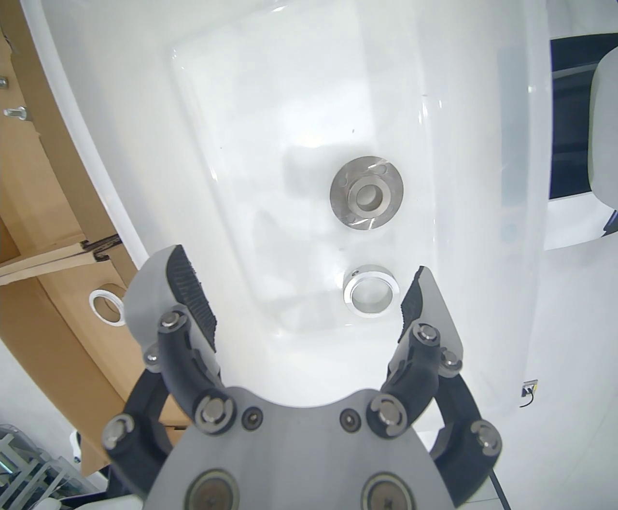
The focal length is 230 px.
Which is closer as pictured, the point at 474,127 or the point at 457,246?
the point at 474,127

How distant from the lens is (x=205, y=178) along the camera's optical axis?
0.195 meters

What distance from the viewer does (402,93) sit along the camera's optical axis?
0.157 m

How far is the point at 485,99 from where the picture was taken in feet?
0.496

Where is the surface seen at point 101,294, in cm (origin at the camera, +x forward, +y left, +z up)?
(23.7, 21.5, -3.9)

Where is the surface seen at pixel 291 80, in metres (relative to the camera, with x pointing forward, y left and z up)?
(0.162, 0.007, 0.128)

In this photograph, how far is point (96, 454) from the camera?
0.333 meters

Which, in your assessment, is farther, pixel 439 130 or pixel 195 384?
pixel 439 130

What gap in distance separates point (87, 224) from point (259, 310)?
158 millimetres

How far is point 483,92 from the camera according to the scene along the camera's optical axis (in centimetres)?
15.0

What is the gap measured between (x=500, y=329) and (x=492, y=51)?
23.6 cm

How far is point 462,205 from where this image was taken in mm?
180

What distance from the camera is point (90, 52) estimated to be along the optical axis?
16.4cm

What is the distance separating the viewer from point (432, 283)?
4.08 inches

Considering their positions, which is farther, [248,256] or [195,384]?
[248,256]

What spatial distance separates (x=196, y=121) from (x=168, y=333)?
17.4cm

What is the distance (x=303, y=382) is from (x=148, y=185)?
26.4 cm

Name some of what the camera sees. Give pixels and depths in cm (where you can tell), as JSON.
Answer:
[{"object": "silver ring collar", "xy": [371, 295]}, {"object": "grey flanged hub", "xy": [367, 192], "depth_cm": 16.7}]
